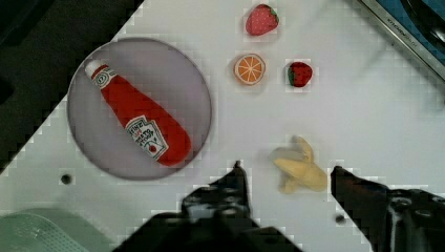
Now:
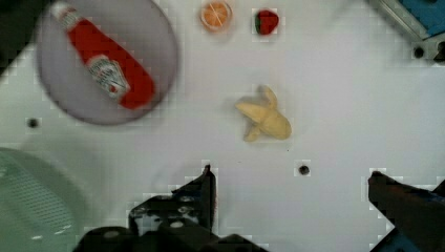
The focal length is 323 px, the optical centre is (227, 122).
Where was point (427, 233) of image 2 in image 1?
on the gripper
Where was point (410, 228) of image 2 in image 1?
on the gripper
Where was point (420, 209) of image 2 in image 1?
on the gripper
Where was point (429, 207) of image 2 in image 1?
on the gripper
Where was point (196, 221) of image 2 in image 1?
on the gripper
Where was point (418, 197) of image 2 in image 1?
on the gripper
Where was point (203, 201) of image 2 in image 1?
on the gripper
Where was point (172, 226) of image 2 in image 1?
on the gripper
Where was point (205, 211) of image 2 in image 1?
on the gripper
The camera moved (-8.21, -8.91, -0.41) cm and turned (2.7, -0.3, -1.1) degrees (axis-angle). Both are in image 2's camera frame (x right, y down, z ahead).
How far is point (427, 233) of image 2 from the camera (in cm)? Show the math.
In image 1: it moves with the camera, so can't triangulate
Estimated depth: about 12.2 cm
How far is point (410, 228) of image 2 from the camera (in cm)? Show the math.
In image 1: it moves with the camera, so can't triangulate
Estimated depth: about 13.3 cm
